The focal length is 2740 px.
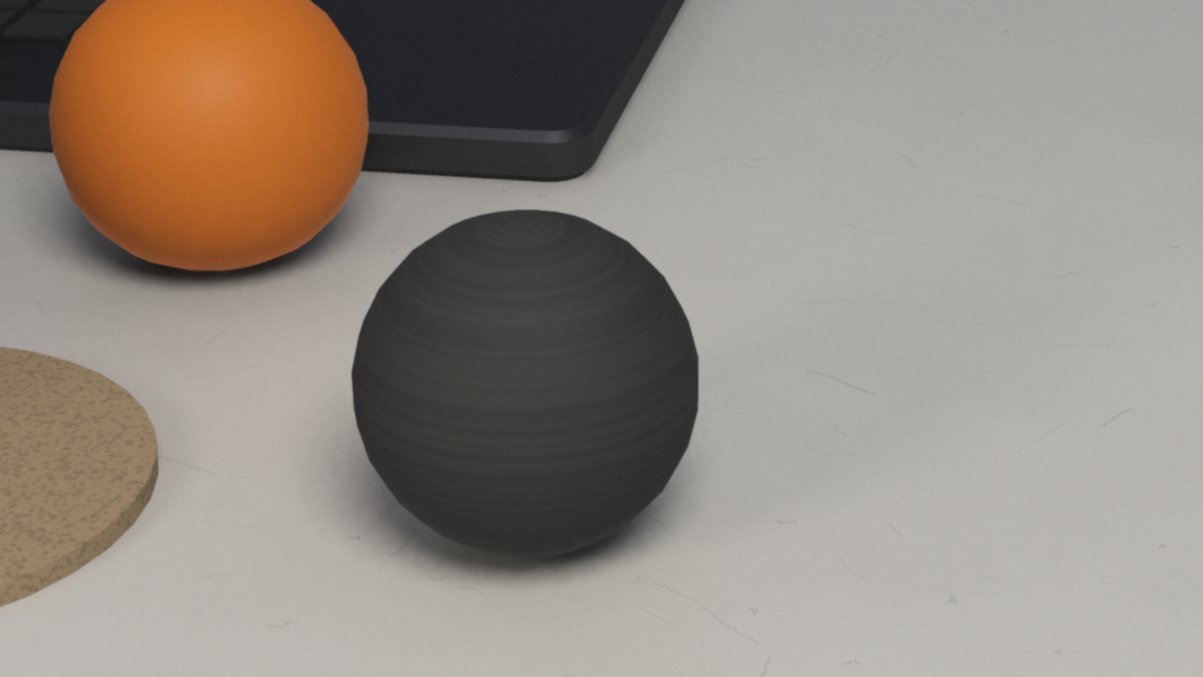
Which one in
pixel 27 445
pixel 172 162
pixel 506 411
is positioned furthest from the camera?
pixel 172 162

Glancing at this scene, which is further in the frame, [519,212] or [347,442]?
[347,442]

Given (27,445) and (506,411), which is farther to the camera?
(27,445)

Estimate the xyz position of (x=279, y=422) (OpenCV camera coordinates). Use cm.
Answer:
(-5.9, 1.5, 49.9)

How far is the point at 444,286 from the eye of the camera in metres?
0.427

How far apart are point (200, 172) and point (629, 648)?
0.499 ft

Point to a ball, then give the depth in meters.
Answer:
[525, 382], 0.419 meters

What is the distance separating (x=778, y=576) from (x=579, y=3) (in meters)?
0.260

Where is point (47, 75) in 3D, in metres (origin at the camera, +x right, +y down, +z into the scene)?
(-0.128, -0.061, 0.634)

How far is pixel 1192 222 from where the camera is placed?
57.3 cm

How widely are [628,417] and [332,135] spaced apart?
138 millimetres

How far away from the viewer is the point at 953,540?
45.5 cm

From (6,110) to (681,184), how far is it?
154 millimetres

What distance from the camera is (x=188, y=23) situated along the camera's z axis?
20.89 inches

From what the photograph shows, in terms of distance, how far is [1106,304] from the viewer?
0.537 meters

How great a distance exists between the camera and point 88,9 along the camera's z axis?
67.4 centimetres

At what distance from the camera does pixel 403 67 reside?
634mm

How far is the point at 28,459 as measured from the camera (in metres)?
0.480
